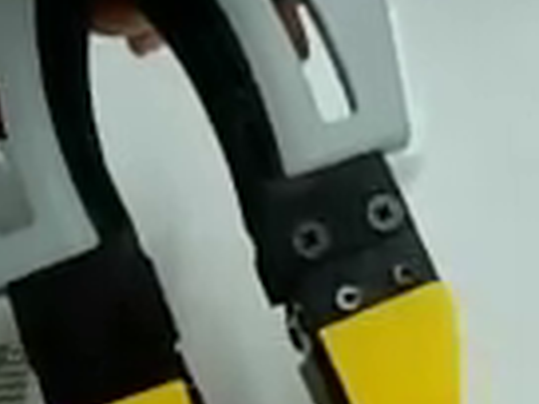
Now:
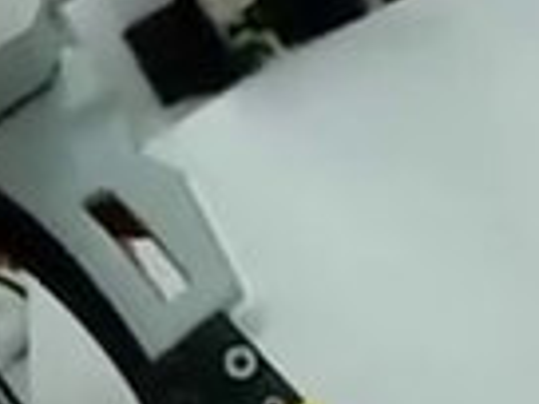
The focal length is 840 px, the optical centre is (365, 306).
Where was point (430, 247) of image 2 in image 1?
[537, 160]
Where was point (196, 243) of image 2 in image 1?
[376, 70]
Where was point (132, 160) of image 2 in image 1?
out of view
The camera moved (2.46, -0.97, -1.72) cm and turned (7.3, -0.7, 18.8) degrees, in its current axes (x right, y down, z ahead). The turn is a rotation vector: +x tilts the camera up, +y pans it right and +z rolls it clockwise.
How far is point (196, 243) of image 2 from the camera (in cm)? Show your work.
In image 1: (376, 70)
Lens distortion: too large to triangulate
Depth ≈ 14.7 cm
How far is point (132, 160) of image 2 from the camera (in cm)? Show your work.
In image 1: out of view, so can't triangulate
Depth ≈ 15.1 cm
